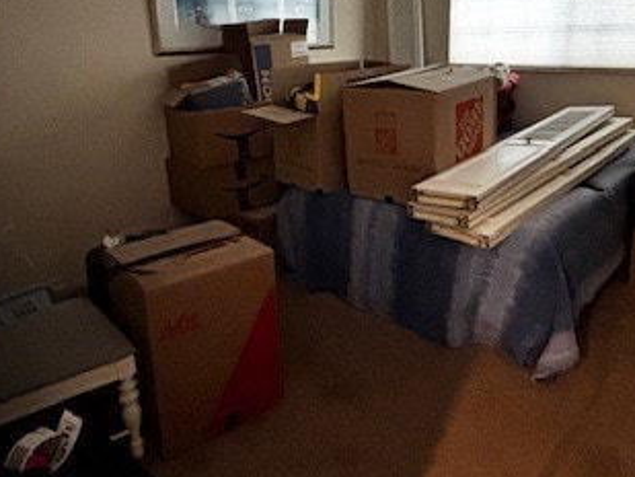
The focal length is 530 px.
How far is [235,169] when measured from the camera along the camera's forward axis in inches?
120

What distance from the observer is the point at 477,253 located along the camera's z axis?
6.93 feet

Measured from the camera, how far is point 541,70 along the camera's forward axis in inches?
143

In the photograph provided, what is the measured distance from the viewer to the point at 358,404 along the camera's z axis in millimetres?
2097

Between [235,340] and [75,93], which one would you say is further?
[75,93]

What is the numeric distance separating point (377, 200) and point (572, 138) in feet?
3.86

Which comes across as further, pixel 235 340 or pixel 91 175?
pixel 91 175

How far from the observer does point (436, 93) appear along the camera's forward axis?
2032 mm

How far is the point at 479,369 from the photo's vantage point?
2190mm

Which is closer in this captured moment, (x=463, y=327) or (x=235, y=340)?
(x=235, y=340)

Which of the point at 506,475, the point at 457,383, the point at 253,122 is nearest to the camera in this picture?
the point at 506,475

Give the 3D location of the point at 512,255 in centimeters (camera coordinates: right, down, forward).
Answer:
(77, 6, 203)

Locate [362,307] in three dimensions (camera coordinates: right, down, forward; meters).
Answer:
(0.24, 0.31, 2.68)

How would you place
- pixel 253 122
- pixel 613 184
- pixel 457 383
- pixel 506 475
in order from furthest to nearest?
pixel 253 122 > pixel 613 184 > pixel 457 383 > pixel 506 475

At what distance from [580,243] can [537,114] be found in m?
1.90

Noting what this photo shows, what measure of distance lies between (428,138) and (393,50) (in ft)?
8.27

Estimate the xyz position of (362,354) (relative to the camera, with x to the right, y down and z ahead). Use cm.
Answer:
(21, 47, 236)

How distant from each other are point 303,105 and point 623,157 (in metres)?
1.93

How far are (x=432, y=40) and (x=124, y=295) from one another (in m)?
3.36

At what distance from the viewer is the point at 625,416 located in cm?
189

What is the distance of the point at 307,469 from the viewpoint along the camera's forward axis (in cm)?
185

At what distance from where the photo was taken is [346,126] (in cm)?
235

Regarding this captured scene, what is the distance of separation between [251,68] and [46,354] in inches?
79.4
